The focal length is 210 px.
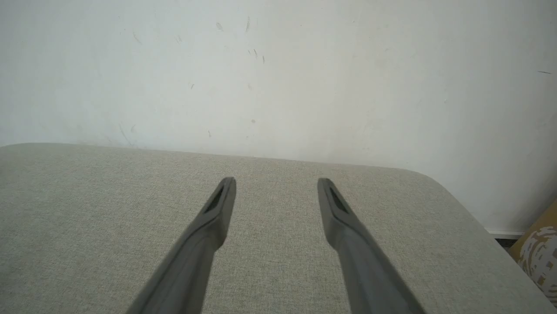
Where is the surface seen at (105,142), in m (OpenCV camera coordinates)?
(-0.521, -0.040, 0.645)

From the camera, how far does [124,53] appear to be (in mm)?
507

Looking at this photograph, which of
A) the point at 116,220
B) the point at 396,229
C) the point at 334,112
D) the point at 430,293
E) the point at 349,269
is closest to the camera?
the point at 349,269

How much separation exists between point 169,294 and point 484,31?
2.120 ft

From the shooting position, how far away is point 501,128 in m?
0.507

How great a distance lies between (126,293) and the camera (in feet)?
0.680

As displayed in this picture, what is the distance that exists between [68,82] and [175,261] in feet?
2.479

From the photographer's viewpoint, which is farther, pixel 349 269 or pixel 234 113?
pixel 234 113

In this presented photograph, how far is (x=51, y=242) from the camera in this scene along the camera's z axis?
0.811 feet

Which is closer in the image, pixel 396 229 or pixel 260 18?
pixel 396 229

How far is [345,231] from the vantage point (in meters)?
0.075

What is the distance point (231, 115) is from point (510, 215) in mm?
906

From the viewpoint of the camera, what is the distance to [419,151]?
0.561 meters

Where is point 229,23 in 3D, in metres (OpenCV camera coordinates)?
(-0.099, -0.283, 0.456)

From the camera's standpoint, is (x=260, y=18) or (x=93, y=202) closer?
(x=93, y=202)

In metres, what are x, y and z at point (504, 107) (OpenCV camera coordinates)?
(0.540, -0.115, 0.482)

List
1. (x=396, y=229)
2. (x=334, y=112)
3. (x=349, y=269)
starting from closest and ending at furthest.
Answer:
(x=349, y=269), (x=396, y=229), (x=334, y=112)

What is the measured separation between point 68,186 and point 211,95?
33.4 cm

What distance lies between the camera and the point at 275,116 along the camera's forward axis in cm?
55.3

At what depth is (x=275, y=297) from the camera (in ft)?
0.711

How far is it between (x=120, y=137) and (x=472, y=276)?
0.828 metres

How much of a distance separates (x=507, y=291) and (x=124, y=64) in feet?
2.671

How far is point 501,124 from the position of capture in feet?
1.647
